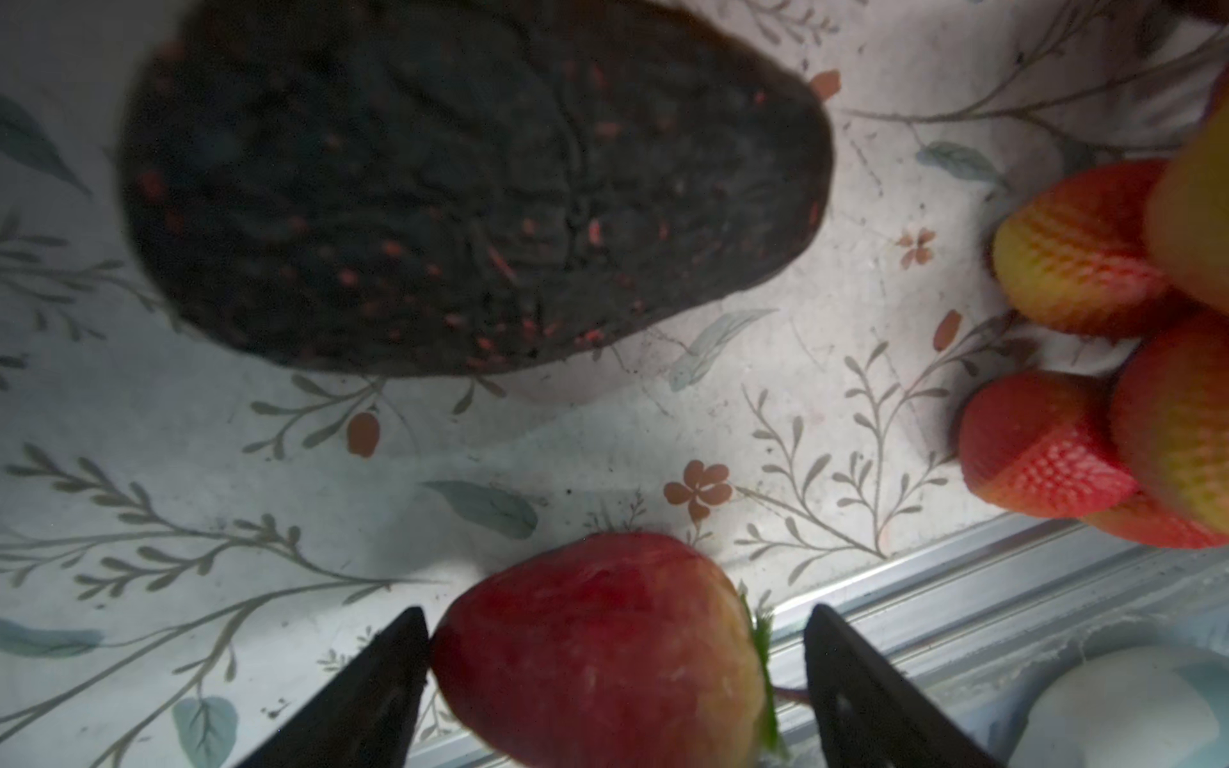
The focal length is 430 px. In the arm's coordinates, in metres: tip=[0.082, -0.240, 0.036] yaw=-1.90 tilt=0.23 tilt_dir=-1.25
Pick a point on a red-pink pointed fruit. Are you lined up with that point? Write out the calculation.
Red-pink pointed fruit: pixel (599, 645)
Spot straight below the gripper: (611, 632)
Error right in the image ≈ -0.004 m
Error up in the image ≈ 0.005 m, ignoring height (the point only appears below the landing spot because of the viewpoint)
Image right, in the arm's axes = (cos(yaw), sin(yaw)) = (cos(-1.90), sin(-1.90)) = (-0.323, -0.946)
Image up, in the arm's axes = (-sin(yaw), cos(yaw)) = (0.946, -0.323)
Move = error right * image right + error up * image up = -0.004 * (-0.323, -0.946) + 0.005 * (0.946, -0.323) = (0.006, 0.002) m
Goal = tip + move = (0.082, -0.240) + (0.006, 0.002) = (0.088, -0.238) m
Distance to move = sqrt(0.006^2 + 0.002^2) = 0.006 m
Lined up (within 0.02 m)? 0.006 < 0.02, so yes
